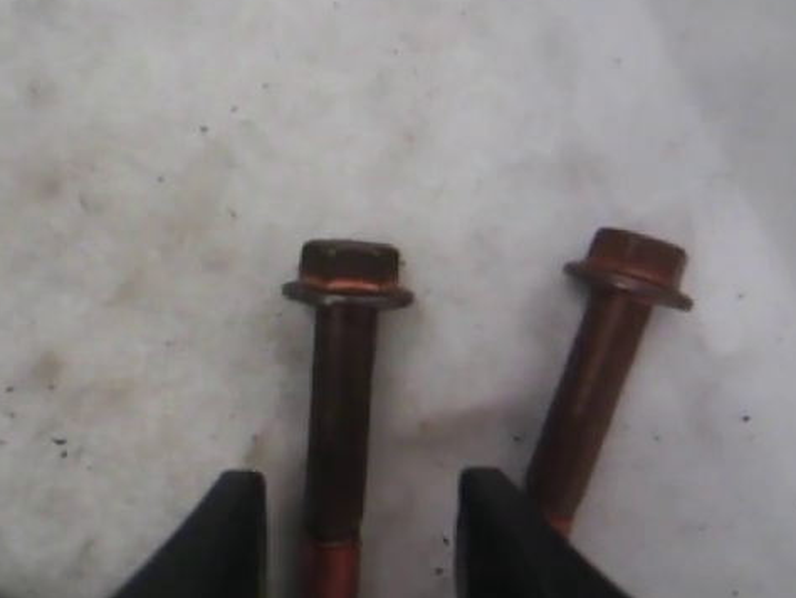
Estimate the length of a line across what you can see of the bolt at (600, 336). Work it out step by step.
True span ≈ 4.4 cm
Edges: (527, 471), (654, 238)
Apparent span = √((654 − 527)² + (471 − 238)²) = 265 px
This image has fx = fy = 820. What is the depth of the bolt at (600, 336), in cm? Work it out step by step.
Depth = focal length × true span ÷ apparent span = 820 × 4.4 ÷ 265 = 13.6 cm
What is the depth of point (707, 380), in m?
0.14
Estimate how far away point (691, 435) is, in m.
0.14
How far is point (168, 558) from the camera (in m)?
0.09
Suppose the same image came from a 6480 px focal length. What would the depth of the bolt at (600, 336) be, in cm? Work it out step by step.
Depth = focal length × true span ÷ apparent span = 6480 × 4.4 ÷ 265 = 107.6 cm
